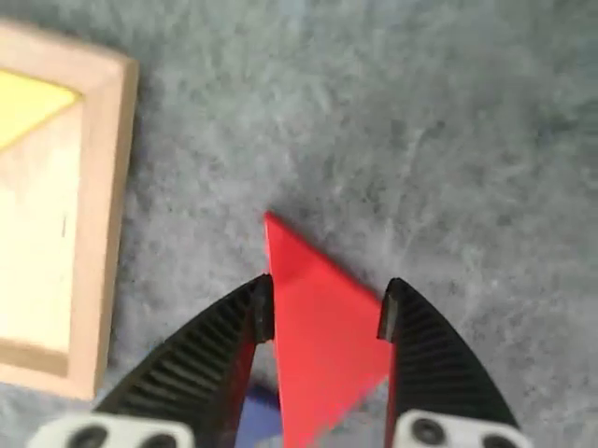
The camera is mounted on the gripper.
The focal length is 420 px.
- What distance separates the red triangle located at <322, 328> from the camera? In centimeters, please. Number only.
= 15.0
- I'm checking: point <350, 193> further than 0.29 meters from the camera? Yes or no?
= no
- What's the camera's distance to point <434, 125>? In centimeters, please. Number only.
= 12.2
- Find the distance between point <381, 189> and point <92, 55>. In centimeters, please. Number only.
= 8.8
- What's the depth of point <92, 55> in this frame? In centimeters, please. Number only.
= 10.9
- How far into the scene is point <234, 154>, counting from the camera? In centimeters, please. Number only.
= 12.8
